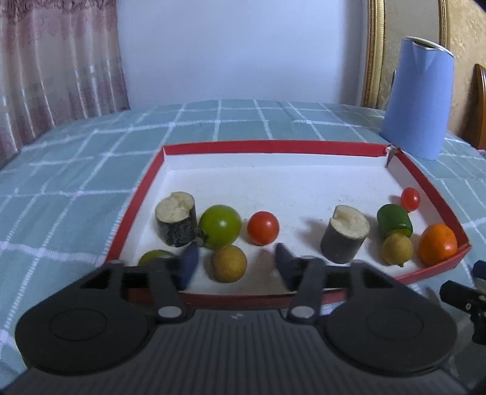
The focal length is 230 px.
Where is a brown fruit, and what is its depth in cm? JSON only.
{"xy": [228, 263], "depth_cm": 14.5}
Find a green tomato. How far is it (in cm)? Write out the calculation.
Location: (220, 225)
Opposite edges: (199, 233), (240, 217)
Span in the image = sqrt((240 - 199)**2 + (233 - 217)**2) = 44 px
Physical span ~ 3.4 cm
Depth = focal length * physical span / span in the image = 230 * 3.4 / 44 = 17.8 cm
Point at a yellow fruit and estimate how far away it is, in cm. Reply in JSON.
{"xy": [397, 249], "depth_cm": 14.7}
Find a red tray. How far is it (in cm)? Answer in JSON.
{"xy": [273, 147], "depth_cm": 27.0}
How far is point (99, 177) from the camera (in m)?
0.276
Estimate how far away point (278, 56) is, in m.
0.854
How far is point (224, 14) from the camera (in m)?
0.778
